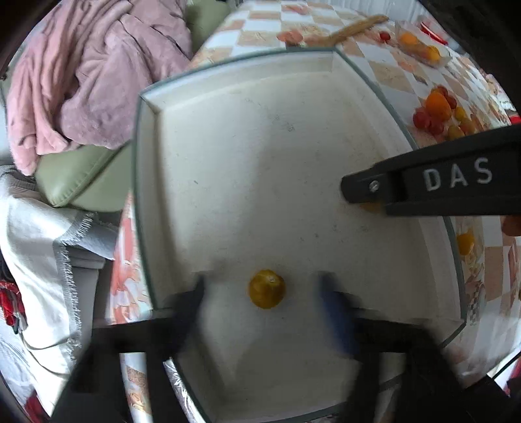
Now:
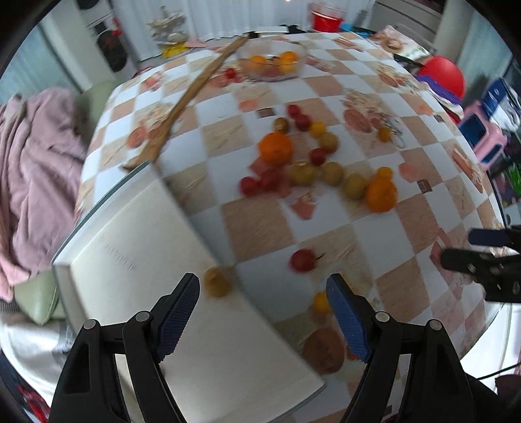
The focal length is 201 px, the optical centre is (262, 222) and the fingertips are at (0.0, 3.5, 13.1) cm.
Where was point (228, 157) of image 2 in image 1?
[396, 92]
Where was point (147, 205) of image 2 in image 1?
[315, 84]
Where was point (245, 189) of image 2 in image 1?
[418, 120]
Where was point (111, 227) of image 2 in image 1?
[254, 87]
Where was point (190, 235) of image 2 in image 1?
[370, 128]
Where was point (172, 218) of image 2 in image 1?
[350, 107]
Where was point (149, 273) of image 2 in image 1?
[312, 142]
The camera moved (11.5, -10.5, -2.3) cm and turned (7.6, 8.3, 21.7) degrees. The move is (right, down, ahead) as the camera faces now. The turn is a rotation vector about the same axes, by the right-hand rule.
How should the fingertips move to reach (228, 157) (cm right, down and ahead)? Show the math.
Same point in image 1: (396, 92)
Lens distortion: too large to triangulate
Depth by eye: about 23.4 cm
Right of the camera: about -4.1 cm
Down from the camera: about -7.9 cm
From the fingertips = (right, down, depth) - fingertips = (-4.1, -7.9, 23.4) - (0.0, 3.5, 13.1) = (-4.1, -11.4, 10.3) cm
Between the fingers? no
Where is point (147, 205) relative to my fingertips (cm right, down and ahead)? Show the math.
Same point in image 1: (315, 84)
Lens distortion: too large to triangulate
Depth by eye: about 21.2 cm
Right of the camera: about -13.8 cm
Down from the camera: about -2.0 cm
From the fingertips = (right, down, depth) - fingertips = (-13.8, -2.0, 21.2) - (0.0, 3.5, 13.1) = (-13.8, -5.5, 8.1) cm
Between the fingers? no
